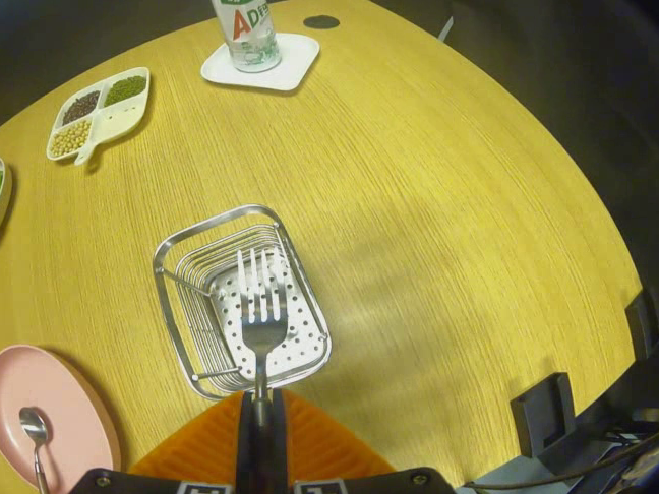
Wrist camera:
Estimate the camera's range to the pink plate at (68, 394). A rough figure will do. Write numbers in words. Two hundred seven millimetres.
How far away does the surface at (189, 83) sit from the point where this was shot? A rough figure will do. Write numbers in words. Three hundred sixty millimetres.
Distance of the square white coaster at (293, 69) from the lens? A rough figure will do. Write numbers in words. Three hundred forty-eight millimetres.
If you measured straight from the surface at (147, 450) to the square white coaster at (293, 69) with a ruler, what would you get? A rough figure will do. Write numbers in words. Four hundred eighty-four millimetres.
Would the surface at (63, 314) be farther from the viewpoint than the surface at (147, 450)? True or false? True.
How far is the spoon at (40, 437) from where the picture was taken? A rough figure will do. Write numbers in words. One hundred eighty millimetres.
